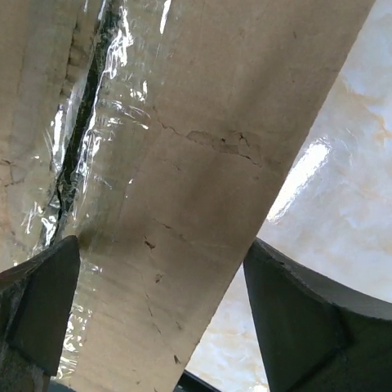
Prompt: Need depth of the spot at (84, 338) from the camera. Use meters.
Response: 0.160 meters

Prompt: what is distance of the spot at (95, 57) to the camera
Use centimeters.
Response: 11.3 centimeters

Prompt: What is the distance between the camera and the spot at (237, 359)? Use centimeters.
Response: 28.2 centimeters

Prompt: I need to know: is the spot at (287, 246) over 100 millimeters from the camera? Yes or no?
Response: yes

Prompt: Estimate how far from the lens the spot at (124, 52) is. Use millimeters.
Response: 112 millimeters

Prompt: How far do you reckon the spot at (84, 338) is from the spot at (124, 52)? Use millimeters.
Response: 138 millimeters

